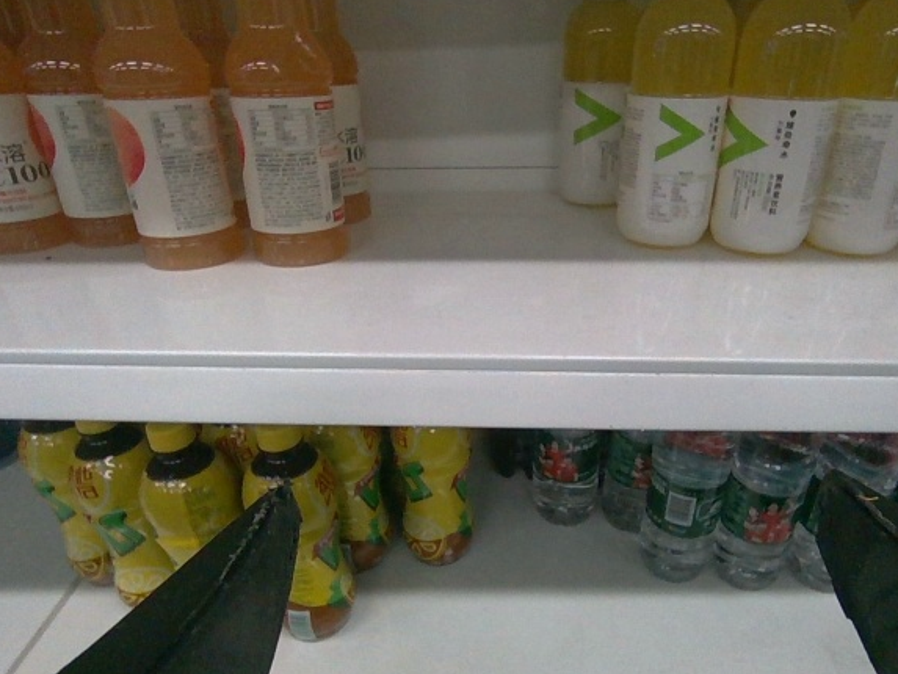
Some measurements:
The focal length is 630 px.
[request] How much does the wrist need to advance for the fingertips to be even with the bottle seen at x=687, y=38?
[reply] 35.6 cm
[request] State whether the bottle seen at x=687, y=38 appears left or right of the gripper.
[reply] right
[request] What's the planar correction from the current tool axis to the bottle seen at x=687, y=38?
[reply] 11.1 cm to the right, 5.0 cm up
